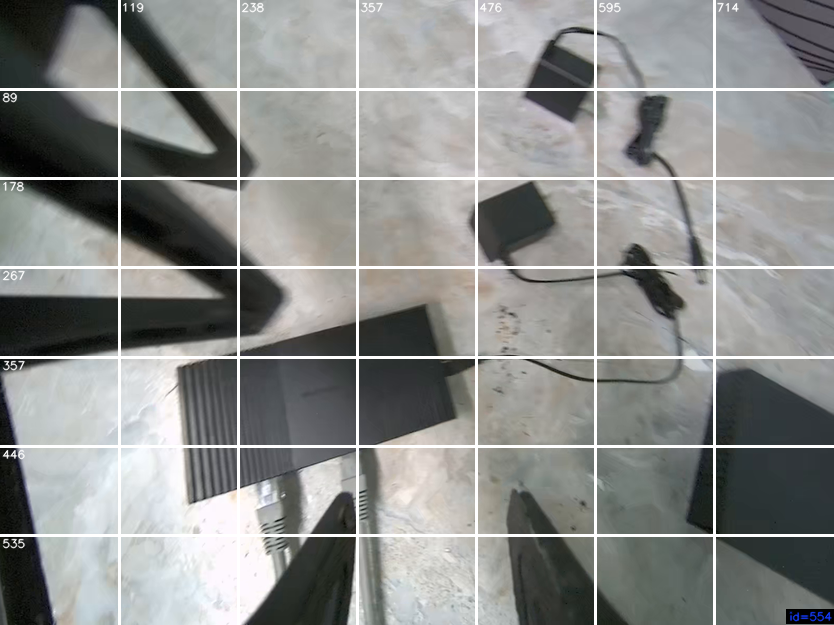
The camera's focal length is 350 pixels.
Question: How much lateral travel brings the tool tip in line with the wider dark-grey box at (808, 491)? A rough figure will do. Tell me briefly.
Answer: Looks like 0.23 m right.

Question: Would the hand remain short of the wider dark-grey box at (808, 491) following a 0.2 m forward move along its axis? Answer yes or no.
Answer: no

